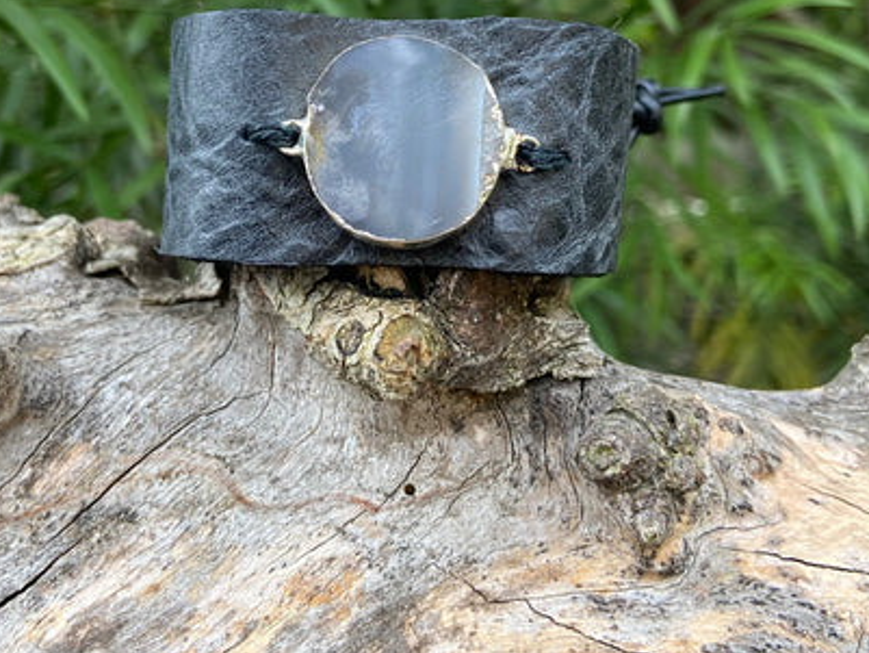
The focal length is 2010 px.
From the lens, the leather bracelet is about 27.0 centimeters away.
Looking through the camera, the translucent stone is about 26.9 centimeters away.
In camera coordinates, the wood knot near (434,328) has a depth of 26.6 centimeters.
From the lens, the metal bezel setting is about 27.0 centimeters away.
The picture puts the surface at (310,265) at a depth of 27.4 centimeters.
Taking depth into account, the wood knot near (434,328) and the translucent stone near (404,139) are 2.6 centimeters apart.
